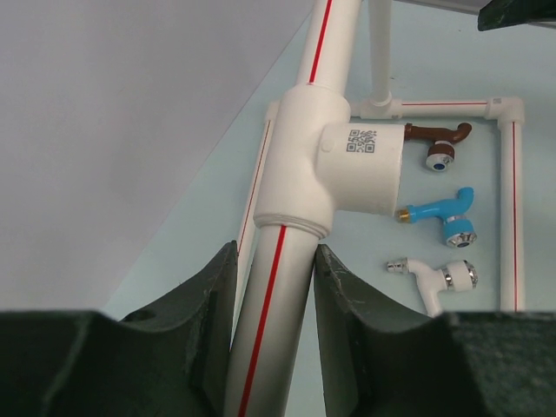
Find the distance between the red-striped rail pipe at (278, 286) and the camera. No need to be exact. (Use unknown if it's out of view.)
The camera is separated from the red-striped rail pipe at (278, 286) by 13 cm.
